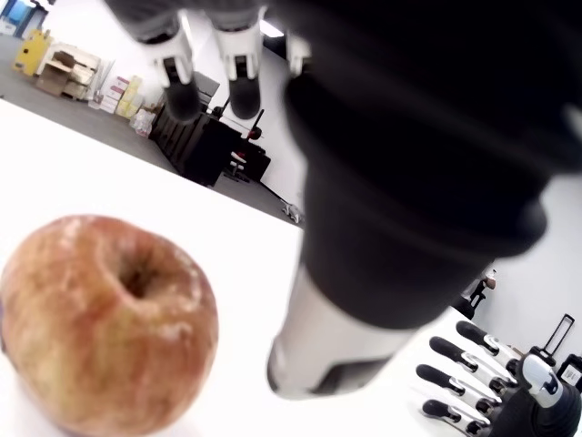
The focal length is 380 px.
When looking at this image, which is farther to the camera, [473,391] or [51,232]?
[473,391]

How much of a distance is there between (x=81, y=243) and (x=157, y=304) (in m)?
0.03

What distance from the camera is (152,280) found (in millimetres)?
99

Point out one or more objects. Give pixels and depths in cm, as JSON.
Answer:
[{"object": "reddish-brown apple", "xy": [108, 328], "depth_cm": 7.5}]

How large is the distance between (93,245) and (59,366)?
1.30 inches

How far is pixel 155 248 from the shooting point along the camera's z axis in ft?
0.35

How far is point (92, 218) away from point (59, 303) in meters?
0.03

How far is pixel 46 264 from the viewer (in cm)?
7.6

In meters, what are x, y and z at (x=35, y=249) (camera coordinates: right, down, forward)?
(-0.064, 0.008, 0.078)

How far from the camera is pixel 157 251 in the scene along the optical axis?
105 millimetres

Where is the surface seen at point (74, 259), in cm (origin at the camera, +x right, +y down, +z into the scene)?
(-5.2, 0.9, 8.0)

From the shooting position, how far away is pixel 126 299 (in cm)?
8.3

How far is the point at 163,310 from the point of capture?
89mm

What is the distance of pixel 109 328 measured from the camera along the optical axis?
75mm

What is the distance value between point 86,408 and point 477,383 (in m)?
0.27

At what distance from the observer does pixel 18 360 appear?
0.07 m

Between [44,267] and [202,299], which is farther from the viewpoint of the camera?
[202,299]

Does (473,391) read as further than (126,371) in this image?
Yes
